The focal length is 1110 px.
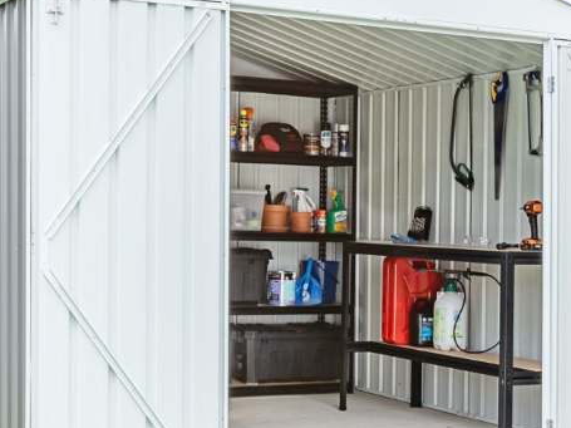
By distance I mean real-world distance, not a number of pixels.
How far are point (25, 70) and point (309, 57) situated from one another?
3092mm

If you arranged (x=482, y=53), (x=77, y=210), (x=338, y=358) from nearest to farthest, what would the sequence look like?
1. (x=77, y=210)
2. (x=482, y=53)
3. (x=338, y=358)

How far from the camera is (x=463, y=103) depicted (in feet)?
23.2

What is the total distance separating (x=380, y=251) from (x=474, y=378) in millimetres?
1009

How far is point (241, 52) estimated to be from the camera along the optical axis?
23.6 feet

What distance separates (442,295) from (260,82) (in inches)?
76.2

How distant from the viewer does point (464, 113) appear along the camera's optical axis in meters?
7.08

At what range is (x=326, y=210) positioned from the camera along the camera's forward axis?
7965 mm

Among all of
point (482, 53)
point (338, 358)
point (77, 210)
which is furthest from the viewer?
point (338, 358)

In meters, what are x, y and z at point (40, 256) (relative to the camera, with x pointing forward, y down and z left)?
(4.27, 0.16, 0.94)

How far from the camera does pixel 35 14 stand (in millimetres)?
4269

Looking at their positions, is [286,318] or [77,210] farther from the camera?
[286,318]

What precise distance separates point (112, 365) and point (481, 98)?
11.2ft

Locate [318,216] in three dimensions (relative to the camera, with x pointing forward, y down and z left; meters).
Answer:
(7.83, 0.02, -0.23)

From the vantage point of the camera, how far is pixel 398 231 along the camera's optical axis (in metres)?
7.68

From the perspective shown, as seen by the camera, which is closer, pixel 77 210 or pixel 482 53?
pixel 77 210

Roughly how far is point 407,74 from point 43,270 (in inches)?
143

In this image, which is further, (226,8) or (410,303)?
(410,303)

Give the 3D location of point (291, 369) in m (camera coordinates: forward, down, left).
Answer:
(7.74, 1.09, -0.04)

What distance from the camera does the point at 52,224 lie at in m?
4.29

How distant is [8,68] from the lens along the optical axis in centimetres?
455

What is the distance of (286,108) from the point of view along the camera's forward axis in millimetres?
7950

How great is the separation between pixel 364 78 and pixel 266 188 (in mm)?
1048
